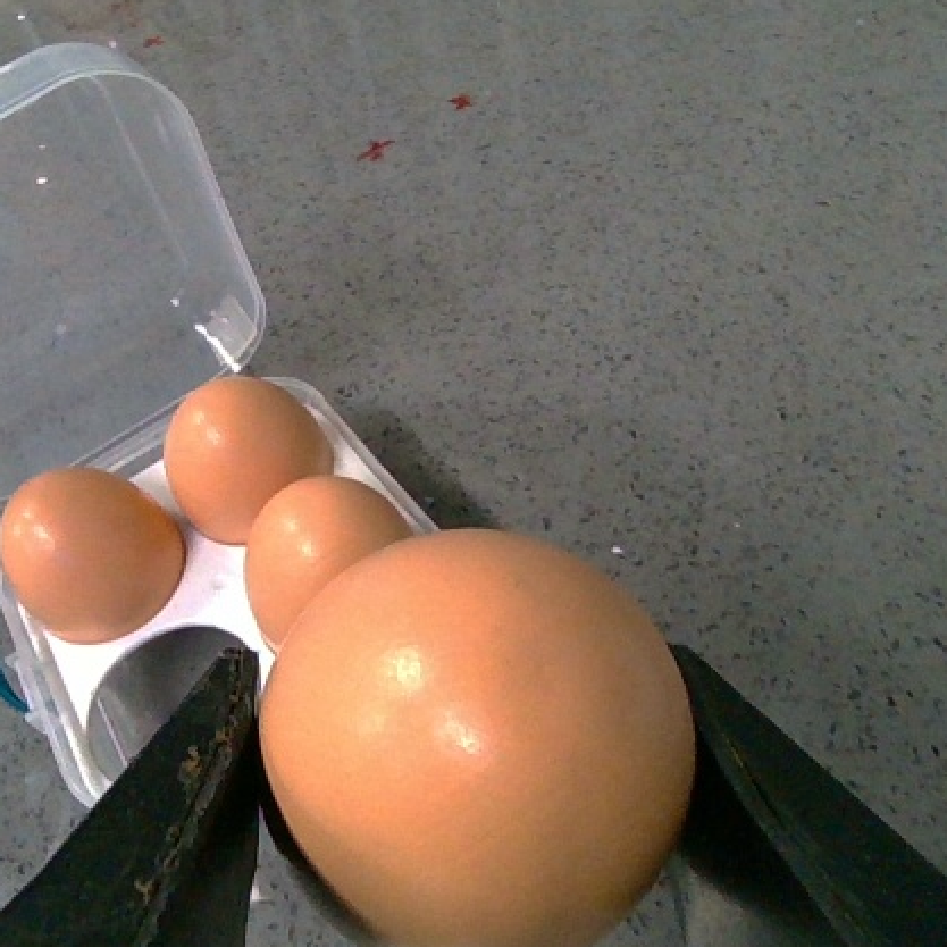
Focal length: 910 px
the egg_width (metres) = 0.038
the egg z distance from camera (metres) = 0.073
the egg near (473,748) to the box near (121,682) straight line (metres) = 0.165
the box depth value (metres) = 0.220
